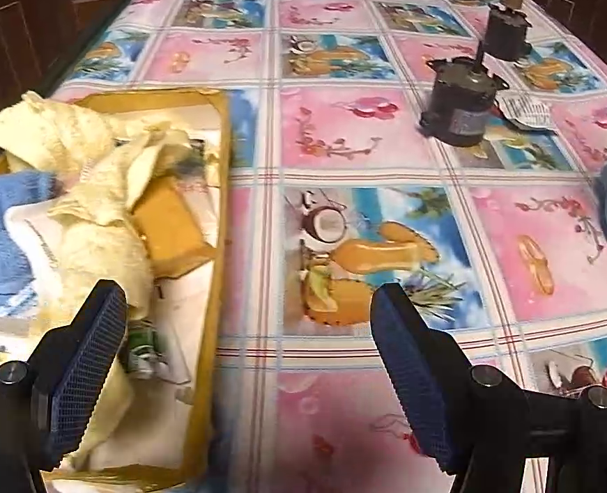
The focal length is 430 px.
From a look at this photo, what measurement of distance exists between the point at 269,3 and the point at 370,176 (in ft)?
1.37

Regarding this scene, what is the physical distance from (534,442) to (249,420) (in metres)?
0.17

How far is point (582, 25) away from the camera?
1.19 meters

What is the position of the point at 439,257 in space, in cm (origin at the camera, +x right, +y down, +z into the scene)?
(9.2, 1.0, 28.3)

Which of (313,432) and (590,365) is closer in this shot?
(313,432)

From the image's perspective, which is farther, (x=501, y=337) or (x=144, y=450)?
(x=501, y=337)

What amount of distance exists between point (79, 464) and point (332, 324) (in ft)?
0.52

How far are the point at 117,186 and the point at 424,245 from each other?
20.1 centimetres

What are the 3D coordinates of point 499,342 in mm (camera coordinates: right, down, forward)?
(120, 61, 241)

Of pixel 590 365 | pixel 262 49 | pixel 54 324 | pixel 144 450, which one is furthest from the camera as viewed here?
pixel 262 49

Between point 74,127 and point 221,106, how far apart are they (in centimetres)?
12.1

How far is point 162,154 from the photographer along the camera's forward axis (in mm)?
252

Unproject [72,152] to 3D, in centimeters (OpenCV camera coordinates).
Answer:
(-16.4, -6.4, 26.8)

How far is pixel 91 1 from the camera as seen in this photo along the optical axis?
114.1cm

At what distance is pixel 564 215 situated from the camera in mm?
311

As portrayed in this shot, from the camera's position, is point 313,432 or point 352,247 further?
point 352,247

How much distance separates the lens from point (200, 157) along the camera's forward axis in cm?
30.8

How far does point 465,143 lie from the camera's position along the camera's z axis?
1.170 ft

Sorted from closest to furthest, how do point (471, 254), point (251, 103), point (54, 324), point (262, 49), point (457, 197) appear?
1. point (54, 324)
2. point (471, 254)
3. point (457, 197)
4. point (251, 103)
5. point (262, 49)

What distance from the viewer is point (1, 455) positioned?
0.05 metres

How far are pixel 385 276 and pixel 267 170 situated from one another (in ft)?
0.42

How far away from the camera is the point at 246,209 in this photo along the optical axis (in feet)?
0.99

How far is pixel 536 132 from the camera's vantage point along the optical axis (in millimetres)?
384
